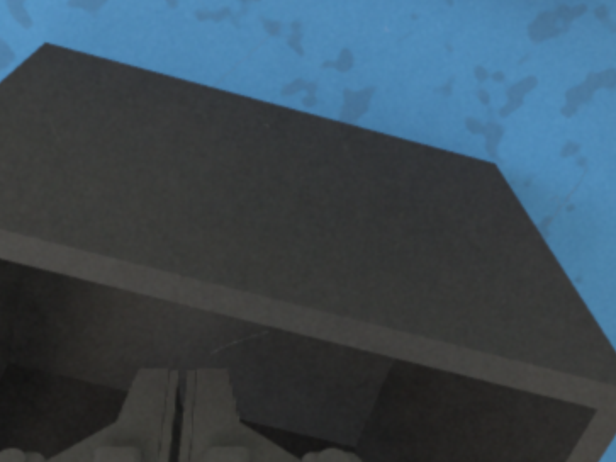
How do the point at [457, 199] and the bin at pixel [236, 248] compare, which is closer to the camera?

The bin at pixel [236, 248]

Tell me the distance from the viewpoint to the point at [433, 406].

7 inches

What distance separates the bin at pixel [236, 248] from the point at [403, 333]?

1 inch

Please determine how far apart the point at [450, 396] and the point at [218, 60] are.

3 inches

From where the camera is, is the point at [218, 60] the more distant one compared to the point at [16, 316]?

No

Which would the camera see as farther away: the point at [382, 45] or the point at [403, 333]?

The point at [382, 45]

